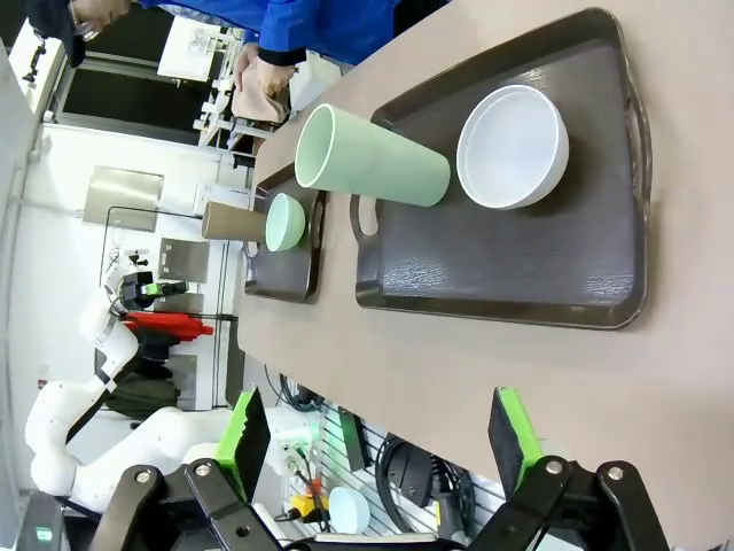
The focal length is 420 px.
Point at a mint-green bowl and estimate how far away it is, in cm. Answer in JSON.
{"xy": [287, 217], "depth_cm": 73.3}
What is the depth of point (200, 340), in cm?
433.9
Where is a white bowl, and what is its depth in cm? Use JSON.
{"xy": [513, 142], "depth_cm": 37.5}
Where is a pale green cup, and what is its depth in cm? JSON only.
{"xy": [345, 154], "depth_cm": 37.6}
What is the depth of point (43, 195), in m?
3.43
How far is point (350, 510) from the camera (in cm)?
75.3
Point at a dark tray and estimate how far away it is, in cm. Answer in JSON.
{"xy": [562, 261], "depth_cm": 33.8}
